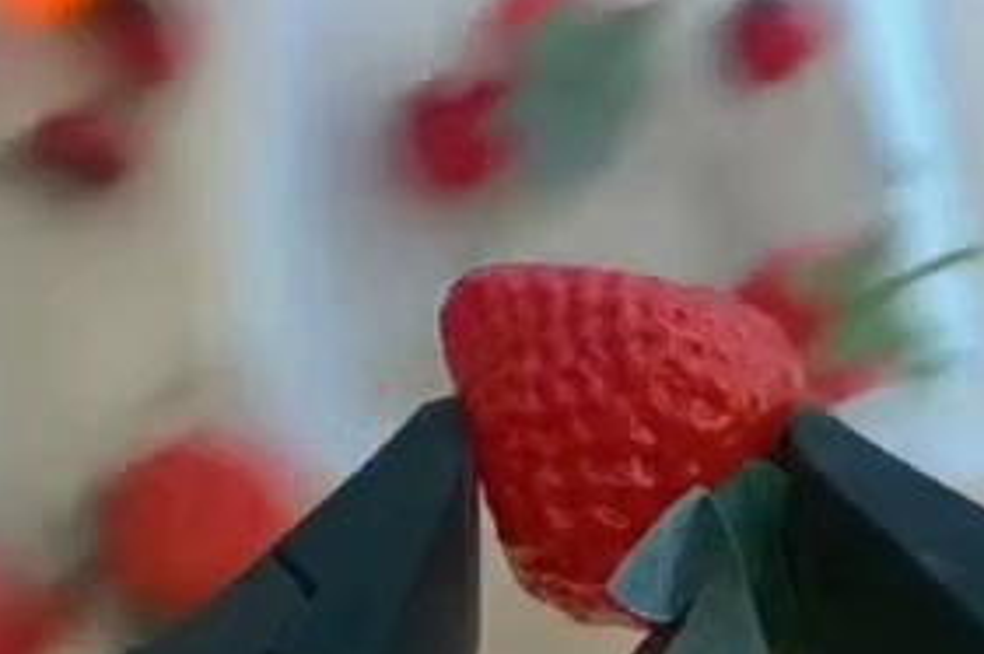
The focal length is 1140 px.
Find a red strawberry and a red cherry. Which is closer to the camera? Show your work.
Red strawberry: at (628, 382), depth ~ 9.5 cm
Red cherry: at (768, 36), depth ~ 24.7 cm
Compare the depths: 9.5 < 24.7
Answer: red strawberry
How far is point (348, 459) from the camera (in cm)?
22.9
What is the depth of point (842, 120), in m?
0.255
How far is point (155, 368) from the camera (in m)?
0.232
